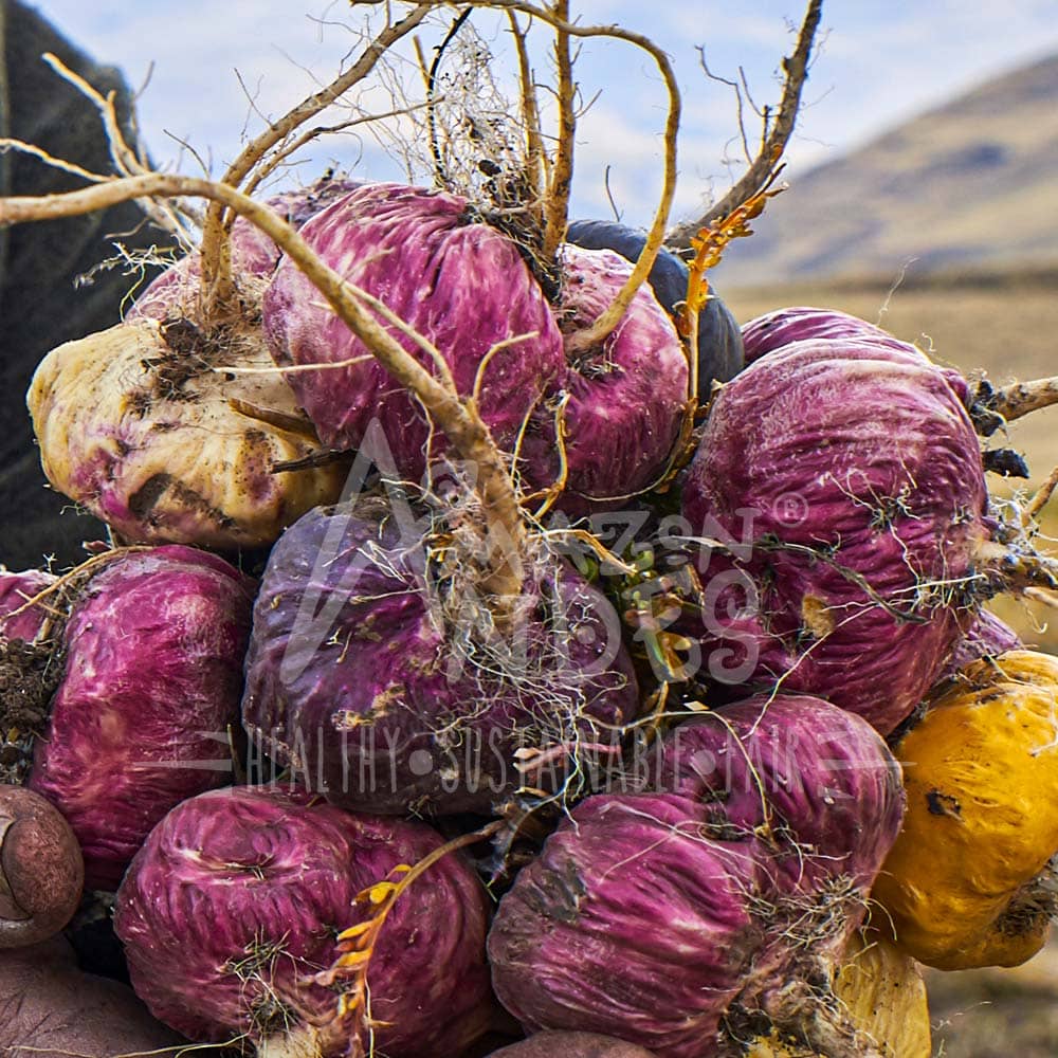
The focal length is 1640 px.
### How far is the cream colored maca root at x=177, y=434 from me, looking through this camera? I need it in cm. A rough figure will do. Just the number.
25

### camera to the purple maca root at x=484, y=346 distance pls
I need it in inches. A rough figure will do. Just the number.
9

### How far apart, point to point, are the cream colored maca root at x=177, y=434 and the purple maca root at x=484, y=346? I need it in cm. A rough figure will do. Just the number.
5

